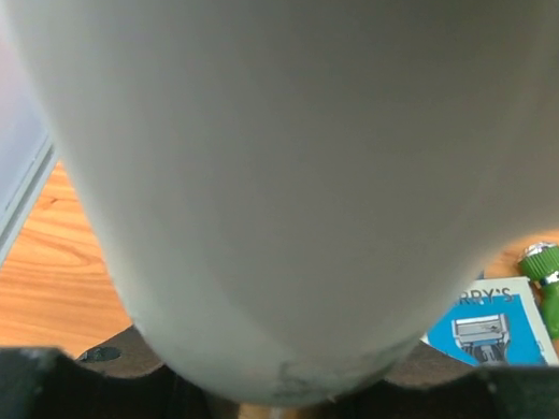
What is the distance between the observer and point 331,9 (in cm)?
4.2

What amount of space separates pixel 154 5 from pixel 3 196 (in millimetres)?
548

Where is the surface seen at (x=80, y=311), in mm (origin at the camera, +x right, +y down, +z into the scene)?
(-177, 90, 407)

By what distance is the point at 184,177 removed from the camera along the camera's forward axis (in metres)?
0.051

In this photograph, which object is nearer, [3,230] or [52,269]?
[52,269]

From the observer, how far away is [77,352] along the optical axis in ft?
1.263

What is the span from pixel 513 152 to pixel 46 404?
0.164ft

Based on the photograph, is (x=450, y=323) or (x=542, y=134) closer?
(x=542, y=134)

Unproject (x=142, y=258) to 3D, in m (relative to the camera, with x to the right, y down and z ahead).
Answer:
(-0.018, 0.006, 0.060)

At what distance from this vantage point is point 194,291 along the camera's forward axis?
60mm

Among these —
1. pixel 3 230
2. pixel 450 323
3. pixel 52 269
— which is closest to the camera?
pixel 450 323

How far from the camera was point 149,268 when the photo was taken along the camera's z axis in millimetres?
60

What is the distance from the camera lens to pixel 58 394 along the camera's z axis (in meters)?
0.034

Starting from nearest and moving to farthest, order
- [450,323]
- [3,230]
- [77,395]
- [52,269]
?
1. [77,395]
2. [450,323]
3. [52,269]
4. [3,230]

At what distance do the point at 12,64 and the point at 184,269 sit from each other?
54.0 cm

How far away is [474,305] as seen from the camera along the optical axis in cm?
39.1

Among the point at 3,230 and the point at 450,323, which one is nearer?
the point at 450,323

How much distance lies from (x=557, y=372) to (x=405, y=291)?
0.087 feet

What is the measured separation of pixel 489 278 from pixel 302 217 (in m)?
0.398

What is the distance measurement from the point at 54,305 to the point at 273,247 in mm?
415

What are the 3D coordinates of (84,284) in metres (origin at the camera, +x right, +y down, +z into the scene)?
(-0.179, 0.069, 0.422)

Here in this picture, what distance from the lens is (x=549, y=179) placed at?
5.3 cm

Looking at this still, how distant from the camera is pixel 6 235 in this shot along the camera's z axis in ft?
1.585
